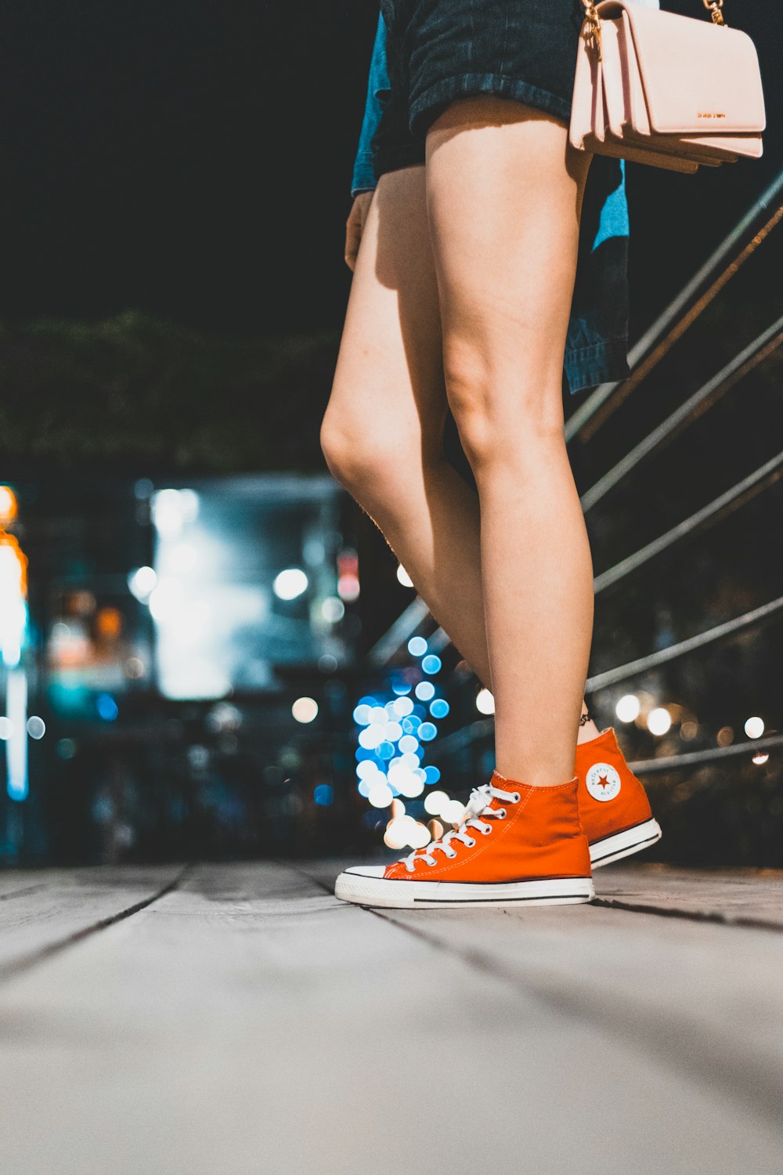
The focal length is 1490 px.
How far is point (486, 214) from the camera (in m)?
1.595
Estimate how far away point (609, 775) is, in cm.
173.0
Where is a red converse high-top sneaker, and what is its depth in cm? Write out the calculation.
Position in the image: (489, 855)
Edge pixels: (337, 895), (581, 832)
Size in pixels = √((581 - 337)² + (895 - 832)²) = 252 px
Real size ≈ 26.3 cm
Distance = focal length · real size / size in pixels = 1490 · 26.3 / 252 = 155.5 cm
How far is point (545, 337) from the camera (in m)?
1.629
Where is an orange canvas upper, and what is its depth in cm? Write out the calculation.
Position in the image: (513, 841)
Edge pixels: (387, 876), (576, 820)
Size in pixels = √((576 - 387)² + (876 - 820)²) = 197 px
Real size ≈ 20.7 cm
Distance = focal length · real size / size in pixels = 1490 · 20.7 / 197 = 156.6 cm
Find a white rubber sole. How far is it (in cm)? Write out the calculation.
Position in the image: (459, 893)
Edge pixels: (335, 891), (593, 893)
Size in pixels = √((593 - 335)² + (893 - 891)²) = 258 px
Real size ≈ 26.4 cm
Distance = focal length · real size / size in pixels = 1490 · 26.4 / 258 = 152.5 cm
